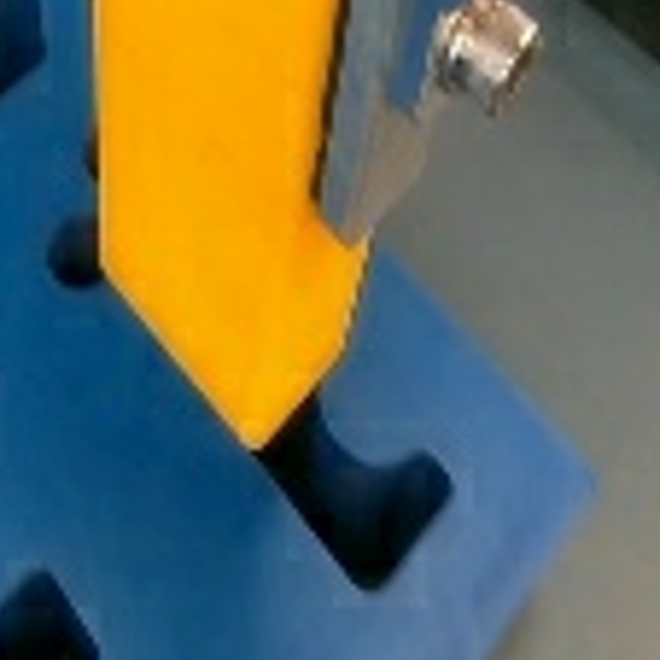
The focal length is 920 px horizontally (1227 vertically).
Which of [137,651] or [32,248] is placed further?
[32,248]

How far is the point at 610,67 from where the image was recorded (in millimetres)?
357

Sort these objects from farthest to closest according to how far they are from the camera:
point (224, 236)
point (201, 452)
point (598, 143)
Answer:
point (598, 143)
point (201, 452)
point (224, 236)

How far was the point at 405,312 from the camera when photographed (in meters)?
0.242

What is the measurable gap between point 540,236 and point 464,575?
12.9cm

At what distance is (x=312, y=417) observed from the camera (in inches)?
9.22

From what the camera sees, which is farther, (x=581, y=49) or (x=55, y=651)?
(x=581, y=49)

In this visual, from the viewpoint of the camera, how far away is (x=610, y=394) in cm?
30.1

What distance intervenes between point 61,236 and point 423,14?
0.155 metres

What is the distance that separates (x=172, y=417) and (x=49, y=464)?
30mm

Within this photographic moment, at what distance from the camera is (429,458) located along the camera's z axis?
0.749ft

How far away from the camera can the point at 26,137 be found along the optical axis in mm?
247

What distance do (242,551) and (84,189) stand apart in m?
0.087

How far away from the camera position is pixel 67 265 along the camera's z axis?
243 millimetres

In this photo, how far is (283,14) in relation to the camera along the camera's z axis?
118mm

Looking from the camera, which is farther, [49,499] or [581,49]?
[581,49]

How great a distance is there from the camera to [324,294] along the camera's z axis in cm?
16.4

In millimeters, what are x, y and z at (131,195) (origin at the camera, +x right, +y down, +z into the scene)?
(-36, -18, 162)

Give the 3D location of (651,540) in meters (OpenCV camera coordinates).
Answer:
(0.090, 0.044, 0.283)

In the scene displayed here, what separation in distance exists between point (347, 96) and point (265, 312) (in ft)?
0.132

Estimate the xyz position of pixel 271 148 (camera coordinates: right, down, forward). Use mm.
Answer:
(-9, -20, 133)

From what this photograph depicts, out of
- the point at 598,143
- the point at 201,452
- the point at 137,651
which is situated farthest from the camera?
the point at 598,143

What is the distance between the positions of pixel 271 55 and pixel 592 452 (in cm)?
19.6
